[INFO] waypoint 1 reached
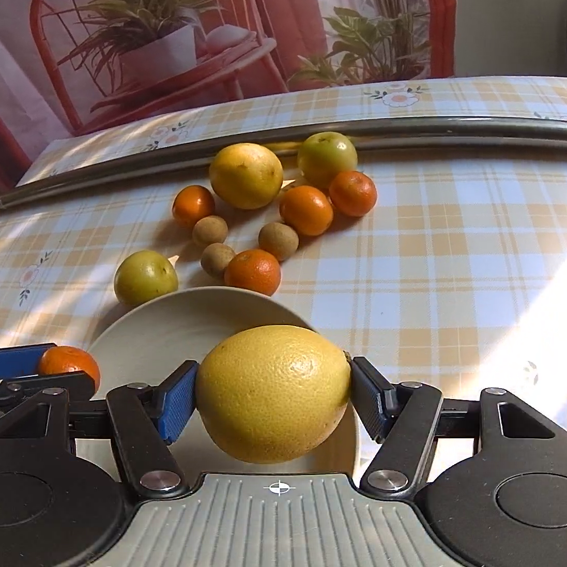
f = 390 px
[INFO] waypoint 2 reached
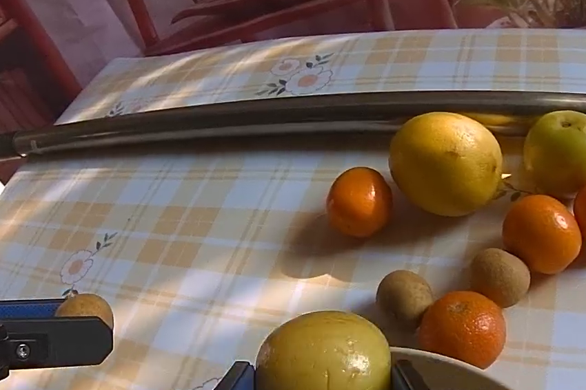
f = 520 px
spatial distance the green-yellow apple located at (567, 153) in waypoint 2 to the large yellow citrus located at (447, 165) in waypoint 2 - 2.5 inches.
